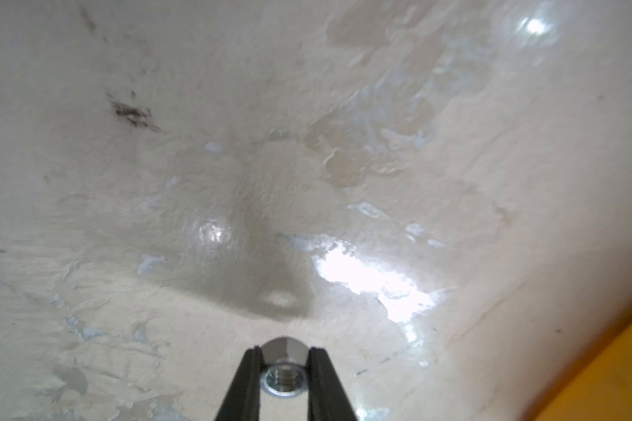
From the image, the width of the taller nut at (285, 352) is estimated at 0.5 in.
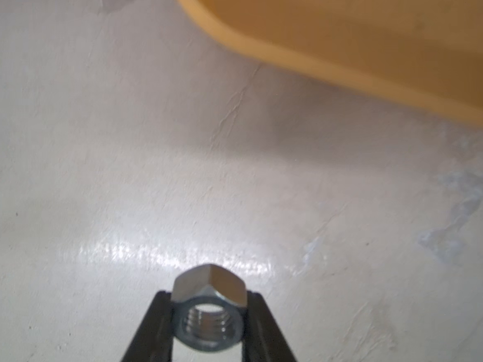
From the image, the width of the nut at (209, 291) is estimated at 0.8 in.
